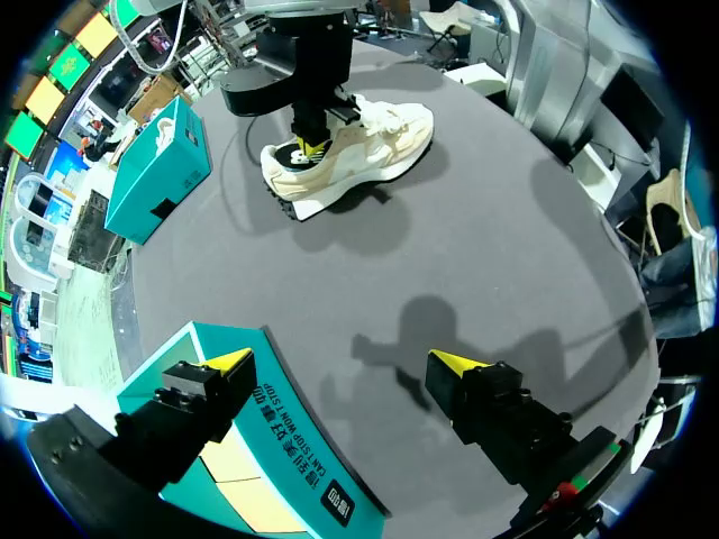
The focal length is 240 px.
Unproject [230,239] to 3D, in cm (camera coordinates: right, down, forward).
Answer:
(-21.8, -5.2, 38.8)

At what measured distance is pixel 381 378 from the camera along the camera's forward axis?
279 millimetres

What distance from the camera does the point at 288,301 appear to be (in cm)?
33.3

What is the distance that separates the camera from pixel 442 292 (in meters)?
0.292

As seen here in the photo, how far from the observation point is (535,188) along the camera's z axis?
0.966 feet

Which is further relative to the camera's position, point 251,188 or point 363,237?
point 251,188

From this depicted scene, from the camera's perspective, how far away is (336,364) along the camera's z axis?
11.65 inches

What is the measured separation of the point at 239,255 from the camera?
374 millimetres

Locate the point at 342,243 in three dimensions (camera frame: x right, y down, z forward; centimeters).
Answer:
(-1.4, -3.7, 34.0)

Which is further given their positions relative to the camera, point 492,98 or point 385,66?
point 492,98

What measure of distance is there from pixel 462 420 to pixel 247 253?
1.249 feet

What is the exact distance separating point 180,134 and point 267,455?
613 millimetres

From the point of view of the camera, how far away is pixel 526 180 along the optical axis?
0.301m

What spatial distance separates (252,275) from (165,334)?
264 mm

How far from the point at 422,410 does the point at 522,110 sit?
854 millimetres

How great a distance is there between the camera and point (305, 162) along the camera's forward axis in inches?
11.69

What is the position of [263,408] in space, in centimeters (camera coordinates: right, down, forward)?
(-9.6, 15.2, 21.4)

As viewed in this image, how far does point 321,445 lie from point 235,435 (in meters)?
0.140

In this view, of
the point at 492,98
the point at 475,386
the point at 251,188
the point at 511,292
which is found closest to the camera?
the point at 475,386

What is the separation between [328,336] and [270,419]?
13.6cm

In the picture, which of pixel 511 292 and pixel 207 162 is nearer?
pixel 511 292

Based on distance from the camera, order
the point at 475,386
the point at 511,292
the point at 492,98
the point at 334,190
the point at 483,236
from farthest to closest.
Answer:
the point at 492,98 → the point at 334,190 → the point at 483,236 → the point at 511,292 → the point at 475,386

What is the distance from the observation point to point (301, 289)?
334 millimetres
